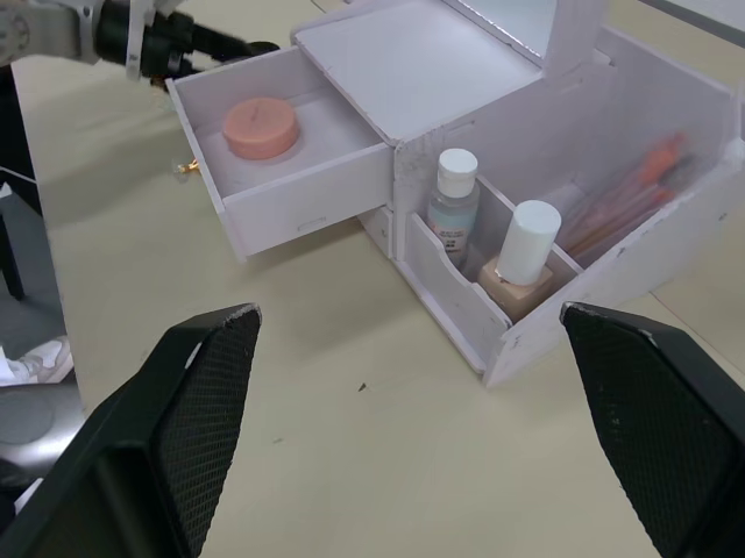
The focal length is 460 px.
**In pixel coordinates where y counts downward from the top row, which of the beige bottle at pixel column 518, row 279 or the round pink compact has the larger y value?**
the beige bottle

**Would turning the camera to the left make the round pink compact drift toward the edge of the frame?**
no

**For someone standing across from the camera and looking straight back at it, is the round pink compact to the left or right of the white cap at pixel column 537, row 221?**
right

